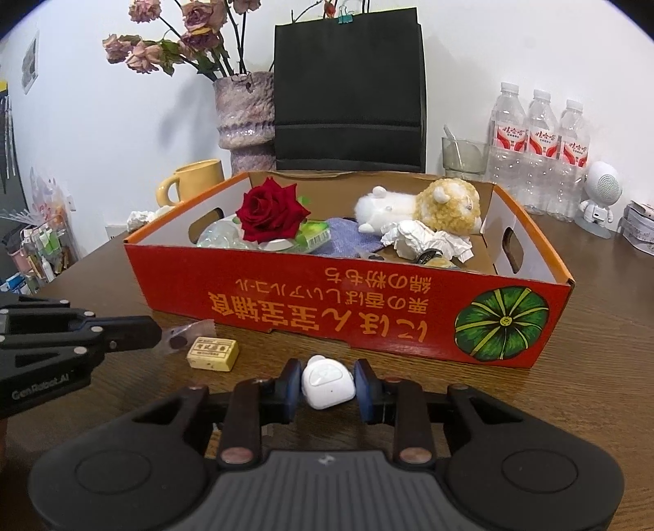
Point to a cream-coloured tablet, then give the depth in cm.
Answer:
(213, 353), 18.9 cm

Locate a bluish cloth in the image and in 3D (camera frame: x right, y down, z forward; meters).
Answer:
(348,237), at (0.021, -0.062, 0.329)

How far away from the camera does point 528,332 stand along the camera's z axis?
15.3 centimetres

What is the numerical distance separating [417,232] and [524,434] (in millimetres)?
222

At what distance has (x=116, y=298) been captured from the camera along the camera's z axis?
0.274 meters

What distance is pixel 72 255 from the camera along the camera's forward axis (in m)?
1.367

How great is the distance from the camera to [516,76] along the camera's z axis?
13.94 inches

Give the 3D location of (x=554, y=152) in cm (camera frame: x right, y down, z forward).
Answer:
(37.7, -23.6, 36.1)

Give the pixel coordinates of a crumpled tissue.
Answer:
[425,243]

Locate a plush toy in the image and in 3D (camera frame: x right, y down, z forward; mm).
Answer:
(425, 206), at (89, -79, 260)

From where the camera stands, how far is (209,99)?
59.4cm

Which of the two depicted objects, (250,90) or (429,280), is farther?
(250,90)

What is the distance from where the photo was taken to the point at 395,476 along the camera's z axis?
0.049 m

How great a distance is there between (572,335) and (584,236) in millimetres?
311

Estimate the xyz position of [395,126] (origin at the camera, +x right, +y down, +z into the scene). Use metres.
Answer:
(0.100, -0.252, 0.400)

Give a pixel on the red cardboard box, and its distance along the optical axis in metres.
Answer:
(368,323), 0.184 metres

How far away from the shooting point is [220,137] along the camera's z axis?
0.510 metres

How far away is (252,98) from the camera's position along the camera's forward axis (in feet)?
1.495

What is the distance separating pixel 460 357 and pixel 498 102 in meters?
0.466

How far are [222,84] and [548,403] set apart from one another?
63.6 centimetres

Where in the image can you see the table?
[593,368]

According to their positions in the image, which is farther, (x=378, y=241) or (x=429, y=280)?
(x=378, y=241)
